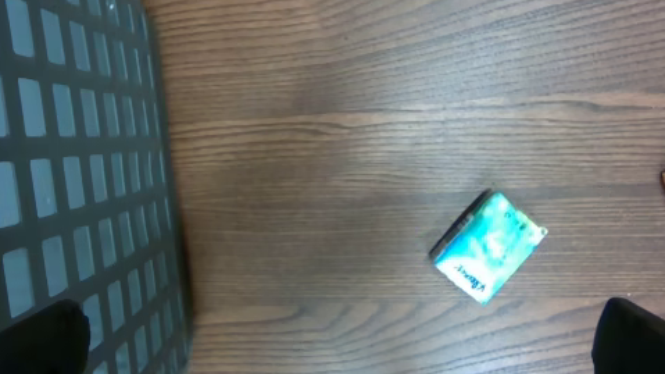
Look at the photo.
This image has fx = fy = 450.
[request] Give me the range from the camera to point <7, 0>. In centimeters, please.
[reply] 17.8 cm
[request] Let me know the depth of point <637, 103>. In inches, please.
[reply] 13.5 in
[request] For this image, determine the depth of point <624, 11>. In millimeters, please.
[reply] 336 mm
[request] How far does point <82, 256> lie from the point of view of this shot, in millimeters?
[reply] 216 mm
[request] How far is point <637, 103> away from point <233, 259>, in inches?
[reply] 13.7 in
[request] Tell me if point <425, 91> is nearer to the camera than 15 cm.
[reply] No
